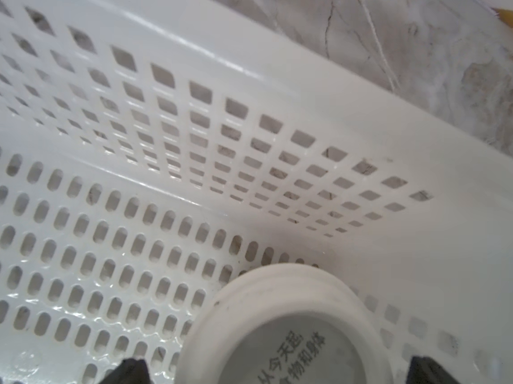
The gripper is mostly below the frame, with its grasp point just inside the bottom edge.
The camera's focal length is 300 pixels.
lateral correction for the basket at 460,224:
right
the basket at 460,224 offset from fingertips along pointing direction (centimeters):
2.1
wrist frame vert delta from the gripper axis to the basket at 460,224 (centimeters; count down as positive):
-3.9
